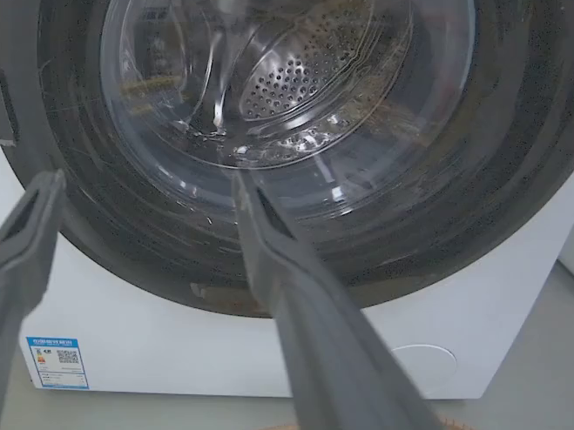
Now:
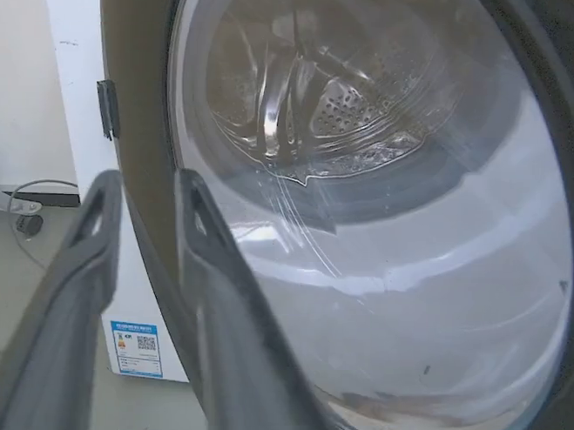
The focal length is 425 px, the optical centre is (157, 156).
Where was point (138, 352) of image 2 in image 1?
[60, 366]
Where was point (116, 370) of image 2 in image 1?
[37, 385]
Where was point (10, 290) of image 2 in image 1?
out of view
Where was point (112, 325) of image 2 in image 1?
[29, 340]
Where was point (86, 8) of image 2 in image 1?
out of view
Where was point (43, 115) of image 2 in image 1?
out of view
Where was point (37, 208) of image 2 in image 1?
out of view
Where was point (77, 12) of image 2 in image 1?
out of view
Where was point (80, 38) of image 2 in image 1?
out of view
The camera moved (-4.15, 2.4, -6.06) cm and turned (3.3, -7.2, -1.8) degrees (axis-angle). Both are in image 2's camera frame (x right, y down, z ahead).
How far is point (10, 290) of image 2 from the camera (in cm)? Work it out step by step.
Same point in image 1: out of view, so can't triangulate
Depth by eye ~ 90.9 cm
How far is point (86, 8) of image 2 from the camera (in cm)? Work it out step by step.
Same point in image 1: out of view, so can't triangulate
Depth by eye ~ 42.3 cm
